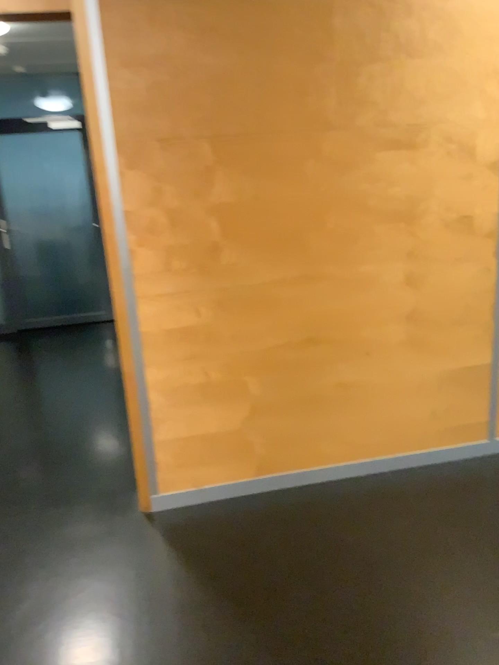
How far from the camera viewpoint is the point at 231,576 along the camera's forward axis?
198 cm

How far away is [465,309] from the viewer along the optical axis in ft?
8.44

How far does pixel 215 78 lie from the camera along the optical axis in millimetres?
2072

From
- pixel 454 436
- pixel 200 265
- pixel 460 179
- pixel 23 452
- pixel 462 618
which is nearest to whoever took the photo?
pixel 462 618

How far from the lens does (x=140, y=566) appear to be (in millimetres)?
2074

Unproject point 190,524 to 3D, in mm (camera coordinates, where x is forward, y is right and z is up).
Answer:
(2301, -244, -830)

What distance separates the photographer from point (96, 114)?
2.02 meters

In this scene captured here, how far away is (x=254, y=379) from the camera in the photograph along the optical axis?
95.3 inches

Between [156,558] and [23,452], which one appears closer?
[156,558]

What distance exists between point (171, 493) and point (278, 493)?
0.48m

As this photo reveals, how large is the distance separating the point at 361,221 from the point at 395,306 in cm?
42

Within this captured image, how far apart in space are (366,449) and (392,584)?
80cm

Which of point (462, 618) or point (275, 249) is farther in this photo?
point (275, 249)

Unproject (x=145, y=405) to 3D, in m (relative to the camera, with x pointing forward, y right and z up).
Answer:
(2.33, -0.43, -0.34)

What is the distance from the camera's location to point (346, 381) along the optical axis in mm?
2516

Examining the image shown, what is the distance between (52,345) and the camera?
4.87m

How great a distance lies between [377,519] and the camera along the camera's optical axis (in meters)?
2.25

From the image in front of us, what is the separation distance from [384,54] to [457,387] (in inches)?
59.7

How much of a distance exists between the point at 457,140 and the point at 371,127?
393 millimetres

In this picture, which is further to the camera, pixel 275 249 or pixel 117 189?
pixel 275 249

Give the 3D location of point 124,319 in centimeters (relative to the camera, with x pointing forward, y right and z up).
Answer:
(223, -50, 2)

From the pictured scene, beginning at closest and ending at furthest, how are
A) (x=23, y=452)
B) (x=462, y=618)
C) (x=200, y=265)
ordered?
(x=462, y=618) < (x=200, y=265) < (x=23, y=452)

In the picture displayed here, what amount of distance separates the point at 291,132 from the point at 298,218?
1.10 feet
